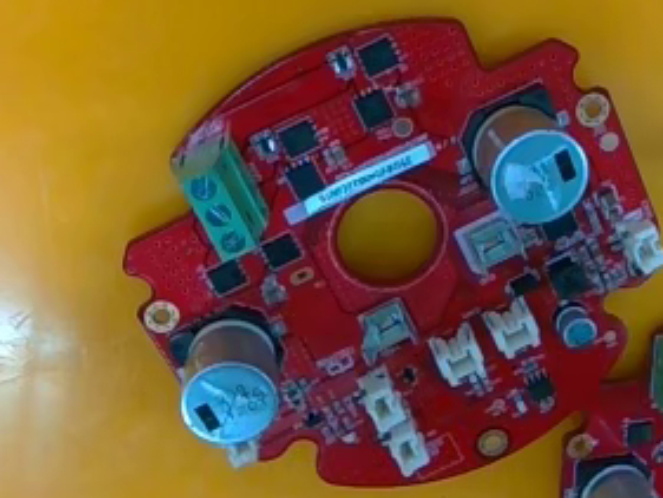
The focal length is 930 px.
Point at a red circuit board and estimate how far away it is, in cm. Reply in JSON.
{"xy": [432, 88], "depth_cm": 15.9}
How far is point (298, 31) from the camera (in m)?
0.15
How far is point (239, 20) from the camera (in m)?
0.15
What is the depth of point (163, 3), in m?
0.15
